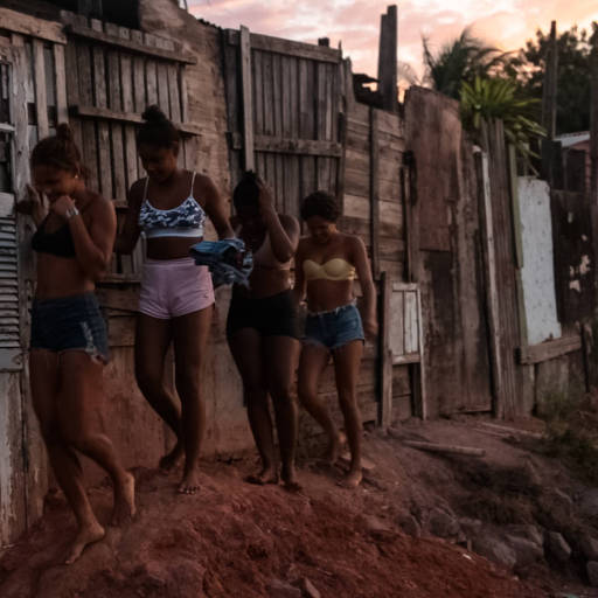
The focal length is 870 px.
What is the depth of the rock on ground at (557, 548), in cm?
652.3
